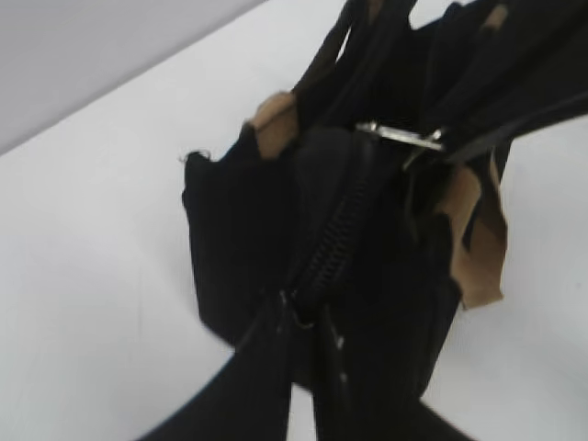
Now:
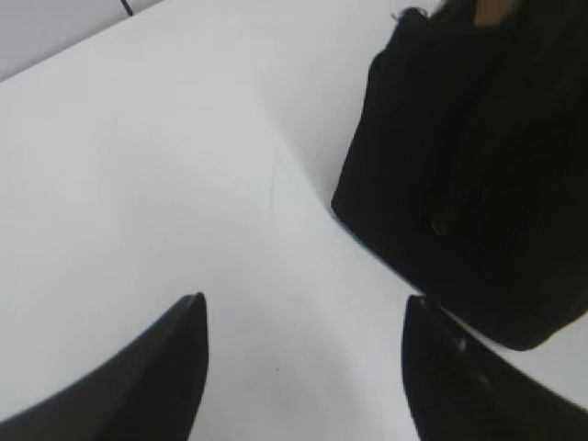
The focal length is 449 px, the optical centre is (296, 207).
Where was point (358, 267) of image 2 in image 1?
hidden
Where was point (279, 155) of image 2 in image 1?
[144, 283]
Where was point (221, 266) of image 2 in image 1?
[93, 416]
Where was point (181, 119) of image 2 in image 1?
[38, 264]
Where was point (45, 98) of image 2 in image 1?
out of view
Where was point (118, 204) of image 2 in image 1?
out of view
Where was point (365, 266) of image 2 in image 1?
hidden
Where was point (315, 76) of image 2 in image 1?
[172, 199]
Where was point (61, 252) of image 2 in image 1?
out of view
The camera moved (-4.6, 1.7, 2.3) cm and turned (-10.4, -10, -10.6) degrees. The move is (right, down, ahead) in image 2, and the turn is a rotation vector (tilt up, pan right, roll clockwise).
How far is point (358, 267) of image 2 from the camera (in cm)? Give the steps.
Same point in image 1: hidden, so can't triangulate
Estimated depth ≈ 31.8 cm
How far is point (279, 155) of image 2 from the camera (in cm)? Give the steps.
Same point in image 1: (144, 283)
Lens distortion: small
With the camera's turn undone = (144, 283) rotated by (10.4, 10, 10.6) degrees = (225, 179)
Disparity in x = 225 - 279 = -54 px
Pixels from centre = 225 - 296 = -71 px
Depth = (focal length × move right - pixels from centre × move ahead) / disparity = (449 × (-4.6) - (-71) × 2.3) / (-54) = (-2065.4 - (-163.3)) / (-54) = -1902.1 / (-54) = 35.2 cm
